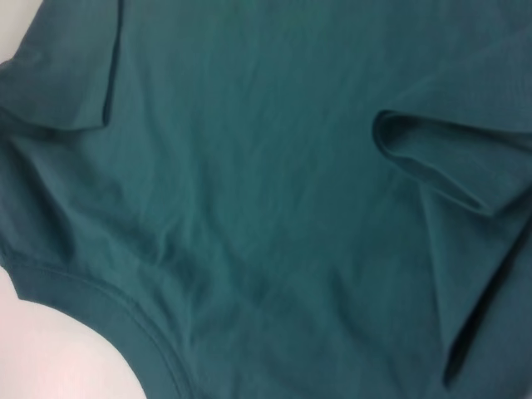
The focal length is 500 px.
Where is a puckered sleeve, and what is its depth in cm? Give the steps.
Pixel: (450, 158)
Edges: (452, 65), (452, 368)
Span in the image = 368 - 65 = 303 px
Actual span ≈ 13.6 cm
Distance = focal length × actual span / span in the image = 500 × 13.6 / 303 = 22.4 cm
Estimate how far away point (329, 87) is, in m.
0.277
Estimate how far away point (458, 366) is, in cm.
20.3
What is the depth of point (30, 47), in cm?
46.0
